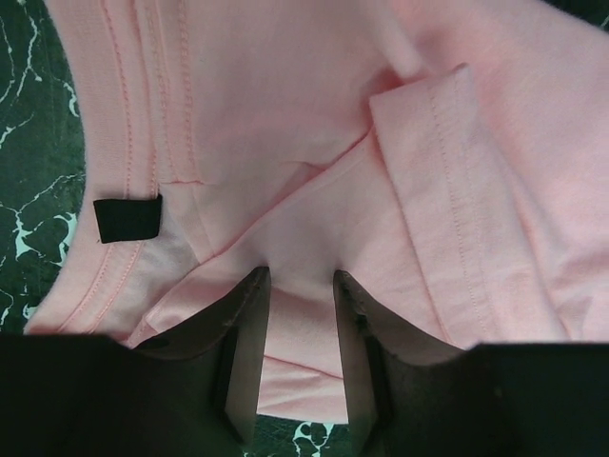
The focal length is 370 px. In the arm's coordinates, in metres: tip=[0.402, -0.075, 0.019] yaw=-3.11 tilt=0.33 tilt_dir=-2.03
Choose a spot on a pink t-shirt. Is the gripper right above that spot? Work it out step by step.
Pink t-shirt: pixel (285, 114)
Spot straight below the gripper: (300, 275)
Error right in the picture ≈ -0.004 m
Error up in the picture ≈ 0.064 m
Picture right, in the arm's axes = (cos(yaw), sin(yaw)) = (cos(-3.11), sin(-3.11)) = (-1.000, -0.032)
Picture up, in the arm's axes = (-sin(yaw), cos(yaw)) = (0.032, -1.000)
Move = error right × picture right + error up × picture up = -0.004 × (-1.000, -0.032) + 0.064 × (0.032, -1.000) = (0.006, -0.064) m
New position = tip + move = (0.402, -0.075) + (0.006, -0.064) = (0.408, -0.139) m
Length of the move = √(0.006² + (-0.064)²) = 0.064 m
Lined up (within 0.02 m)? 0.064 ≥ 0.02, so no
